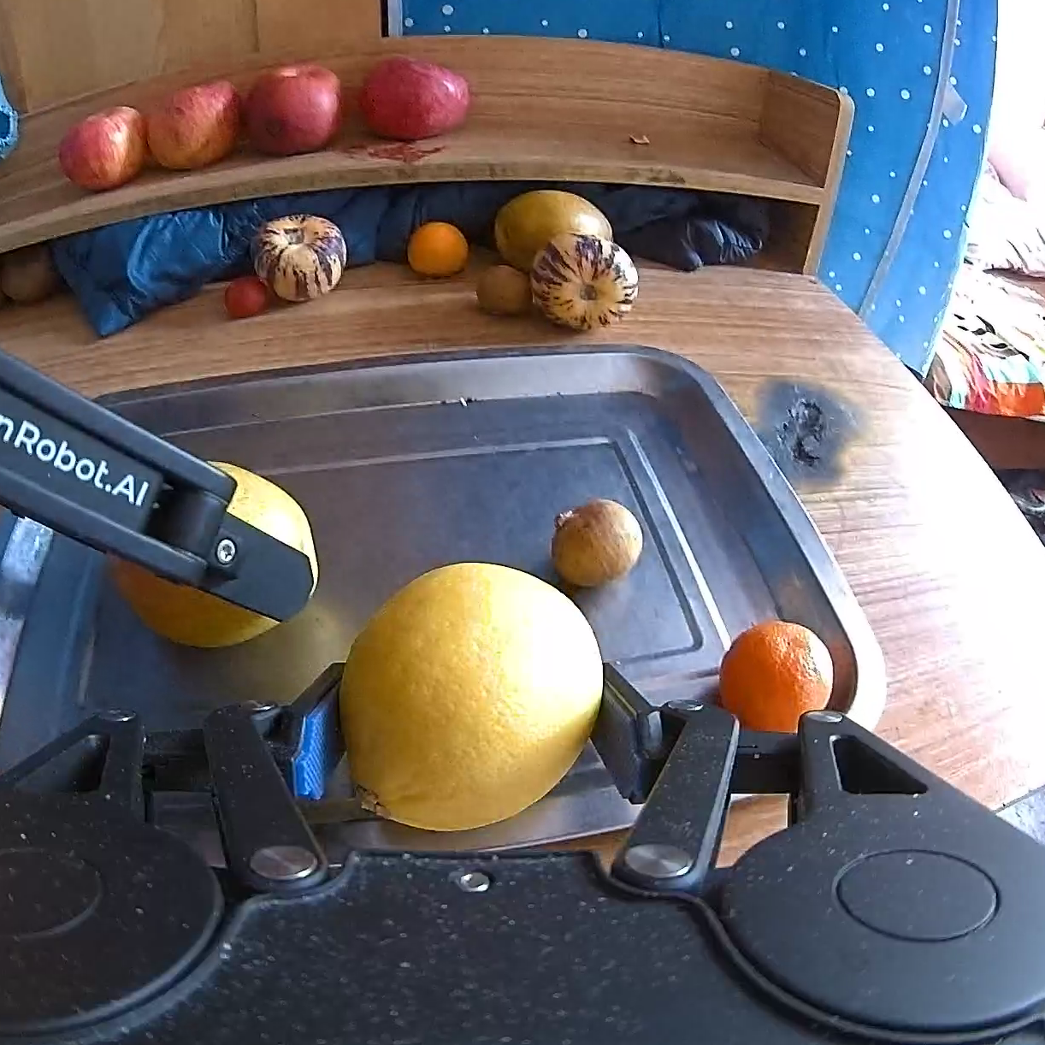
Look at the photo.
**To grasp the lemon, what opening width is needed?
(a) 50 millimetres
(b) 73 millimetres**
a

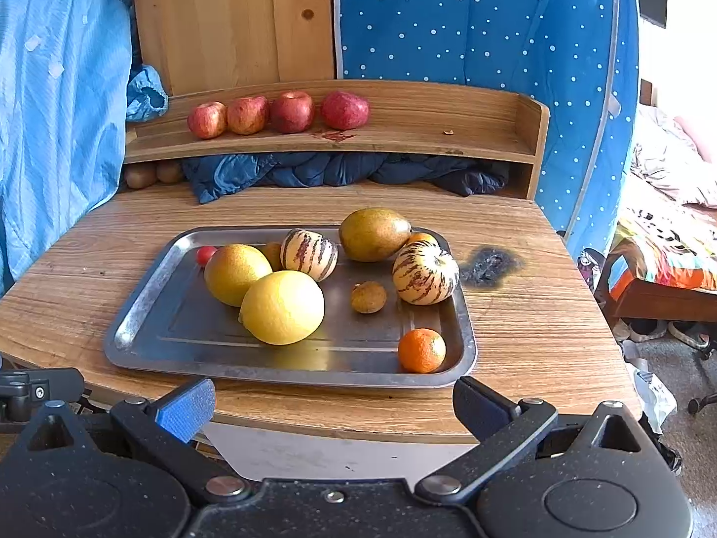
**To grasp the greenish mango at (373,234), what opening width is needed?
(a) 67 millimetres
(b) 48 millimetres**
a

